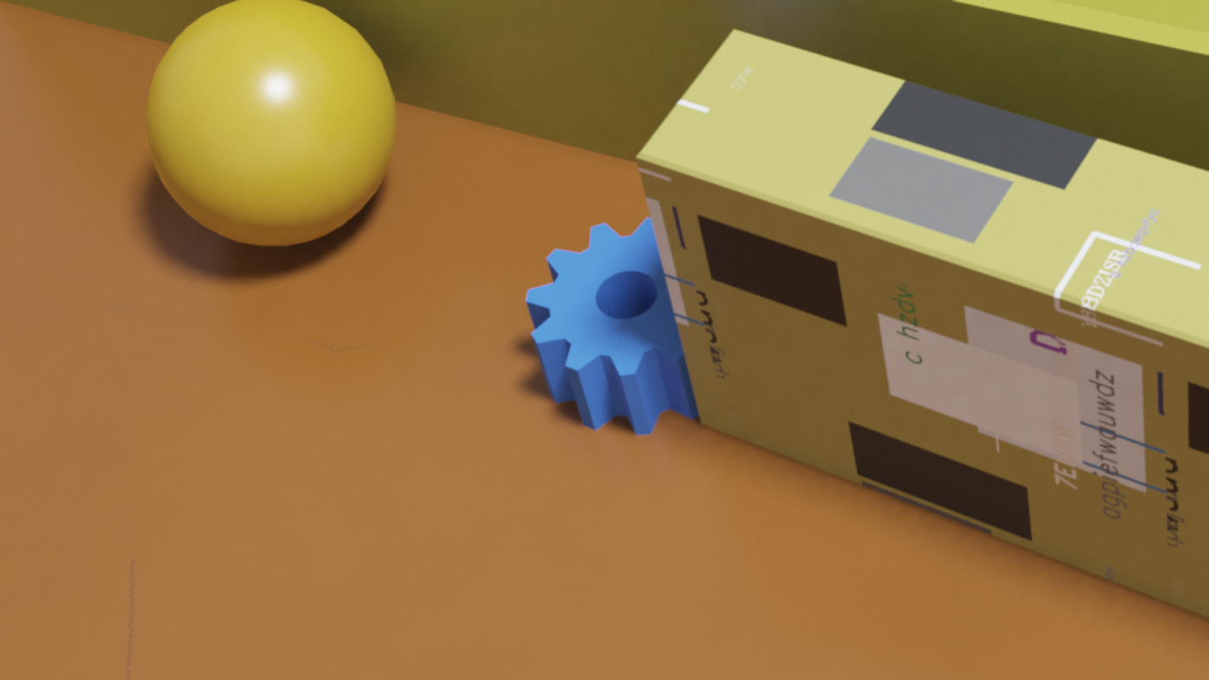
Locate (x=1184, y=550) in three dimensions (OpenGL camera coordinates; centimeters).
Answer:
(10.8, -3.9, -48.4)

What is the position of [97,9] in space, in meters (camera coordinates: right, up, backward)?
(-0.130, 0.085, -0.663)

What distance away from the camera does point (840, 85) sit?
0.49 metres

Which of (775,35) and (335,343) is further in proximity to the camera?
(335,343)

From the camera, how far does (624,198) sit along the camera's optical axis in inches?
23.46

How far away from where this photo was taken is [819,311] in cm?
49.1

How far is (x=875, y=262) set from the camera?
46.9cm

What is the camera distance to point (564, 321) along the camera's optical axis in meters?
0.55

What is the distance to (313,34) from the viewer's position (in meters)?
0.57

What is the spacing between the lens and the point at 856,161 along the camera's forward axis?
1.557 feet

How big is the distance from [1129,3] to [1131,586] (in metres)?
0.16

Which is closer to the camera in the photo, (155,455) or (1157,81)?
(1157,81)

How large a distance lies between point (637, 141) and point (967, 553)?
0.14m

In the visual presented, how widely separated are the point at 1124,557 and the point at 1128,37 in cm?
10.0

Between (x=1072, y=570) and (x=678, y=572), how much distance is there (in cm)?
7.9

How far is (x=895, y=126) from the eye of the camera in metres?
0.48

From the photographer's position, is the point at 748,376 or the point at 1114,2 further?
the point at 1114,2

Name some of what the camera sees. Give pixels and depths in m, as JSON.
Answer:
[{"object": "gear", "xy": [611, 331], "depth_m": 0.543}]
